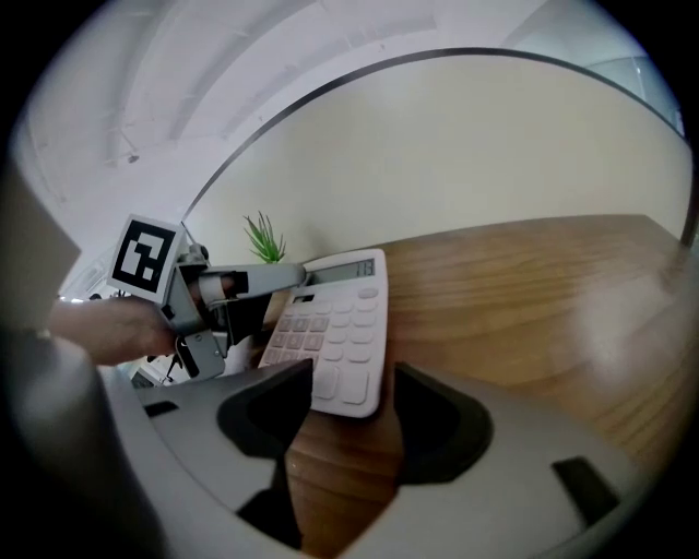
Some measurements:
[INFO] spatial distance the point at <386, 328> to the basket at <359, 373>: Not visible
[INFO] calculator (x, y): <340, 329>
